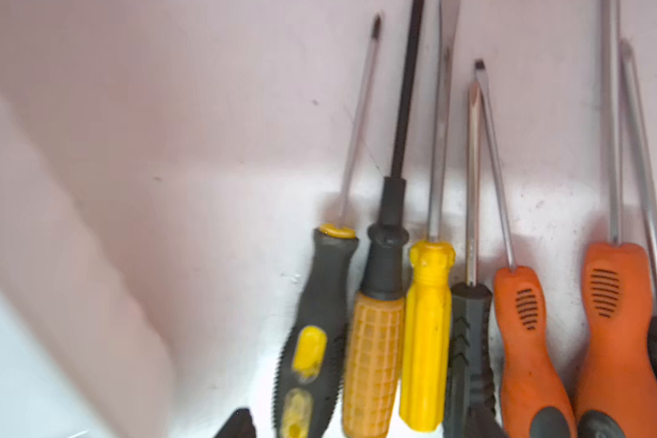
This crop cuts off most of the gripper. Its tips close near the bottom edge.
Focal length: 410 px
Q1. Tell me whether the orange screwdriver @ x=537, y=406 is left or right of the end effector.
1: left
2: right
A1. 2

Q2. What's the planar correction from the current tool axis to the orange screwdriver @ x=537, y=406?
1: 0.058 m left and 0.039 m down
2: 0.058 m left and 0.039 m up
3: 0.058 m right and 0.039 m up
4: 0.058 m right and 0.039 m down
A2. 4

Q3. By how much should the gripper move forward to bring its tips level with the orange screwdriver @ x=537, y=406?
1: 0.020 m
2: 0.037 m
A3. 2

